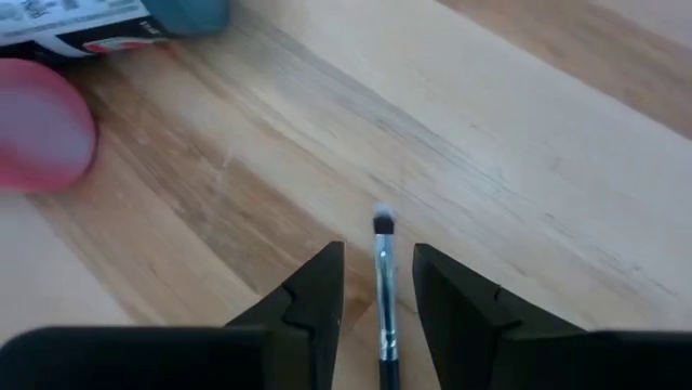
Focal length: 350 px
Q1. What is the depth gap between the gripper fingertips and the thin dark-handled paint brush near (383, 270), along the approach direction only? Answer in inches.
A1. 0.5 in

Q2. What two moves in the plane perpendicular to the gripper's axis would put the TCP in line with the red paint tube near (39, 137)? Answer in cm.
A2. Left by 12.6 cm, up by 3.1 cm

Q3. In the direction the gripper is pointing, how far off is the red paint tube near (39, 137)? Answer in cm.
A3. 3.4 cm

